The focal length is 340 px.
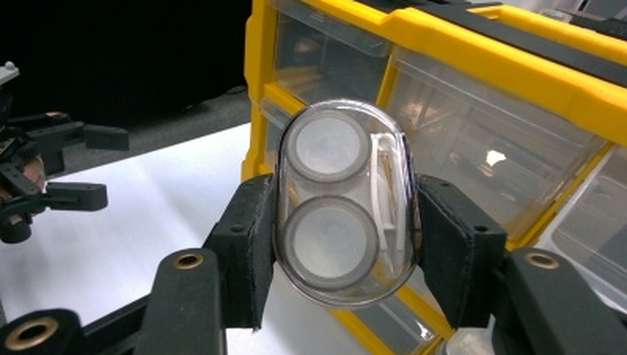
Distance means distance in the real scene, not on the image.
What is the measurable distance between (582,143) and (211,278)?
0.564 ft

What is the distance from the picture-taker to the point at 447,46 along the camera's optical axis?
0.598 ft

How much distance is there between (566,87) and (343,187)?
0.415ft

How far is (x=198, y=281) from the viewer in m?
0.061

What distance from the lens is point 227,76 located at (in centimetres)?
168.5

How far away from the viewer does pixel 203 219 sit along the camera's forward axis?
0.457 metres

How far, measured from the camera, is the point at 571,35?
0.784 ft

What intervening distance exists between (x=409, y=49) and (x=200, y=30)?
4.783 feet

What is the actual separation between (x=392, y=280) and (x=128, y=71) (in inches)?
59.61

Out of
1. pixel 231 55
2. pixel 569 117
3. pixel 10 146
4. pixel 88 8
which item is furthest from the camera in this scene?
pixel 231 55

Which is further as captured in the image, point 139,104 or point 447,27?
point 139,104

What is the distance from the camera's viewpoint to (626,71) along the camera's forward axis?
0.170 metres

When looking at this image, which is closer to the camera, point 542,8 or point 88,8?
point 88,8

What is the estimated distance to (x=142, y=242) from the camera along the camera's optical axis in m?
0.415

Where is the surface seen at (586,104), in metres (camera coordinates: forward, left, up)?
(0.145, -0.118, 0.031)

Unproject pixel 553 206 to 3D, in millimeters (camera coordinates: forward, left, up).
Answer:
(177, -126, -15)

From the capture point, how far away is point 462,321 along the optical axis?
0.075 m
